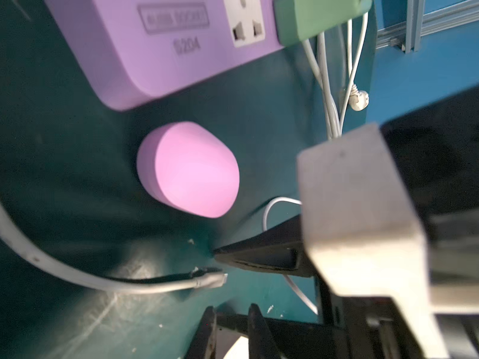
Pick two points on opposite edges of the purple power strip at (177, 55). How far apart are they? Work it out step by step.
True span ~ 9.4 cm
Opposite edges: (74, 55), (265, 55)
Span in pixels = 265 - 74 = 191 px
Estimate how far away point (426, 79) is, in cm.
52.6
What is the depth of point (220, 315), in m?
0.156
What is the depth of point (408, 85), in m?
0.545
